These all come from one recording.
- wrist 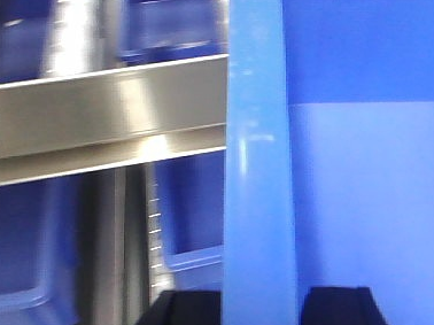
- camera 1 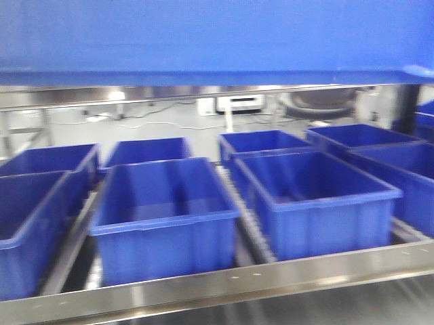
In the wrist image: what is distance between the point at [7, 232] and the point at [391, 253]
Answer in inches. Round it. roughly 30 in
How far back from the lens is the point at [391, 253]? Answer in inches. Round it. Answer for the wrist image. roughly 11 in
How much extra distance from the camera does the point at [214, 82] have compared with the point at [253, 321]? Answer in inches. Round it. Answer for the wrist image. roughly 14 in
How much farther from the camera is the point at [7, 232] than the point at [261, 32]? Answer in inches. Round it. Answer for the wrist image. roughly 31 in
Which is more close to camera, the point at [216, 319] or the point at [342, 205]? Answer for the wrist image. the point at [216, 319]
